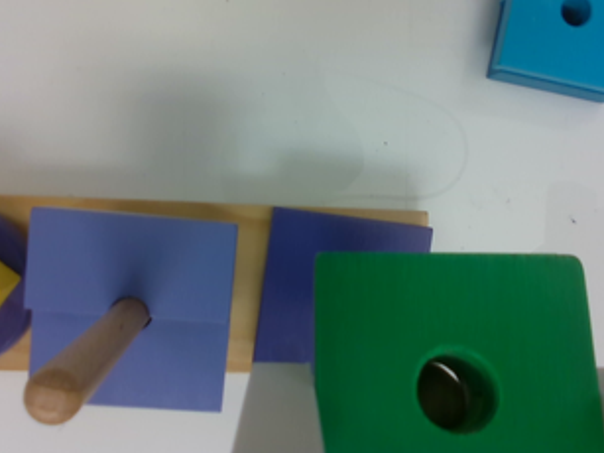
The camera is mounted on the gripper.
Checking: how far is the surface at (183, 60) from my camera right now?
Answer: 316 millimetres
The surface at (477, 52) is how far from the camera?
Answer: 329 millimetres
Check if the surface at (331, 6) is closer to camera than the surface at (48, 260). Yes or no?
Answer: no
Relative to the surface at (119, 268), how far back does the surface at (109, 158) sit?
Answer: 84 millimetres
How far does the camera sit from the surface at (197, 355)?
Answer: 244 millimetres
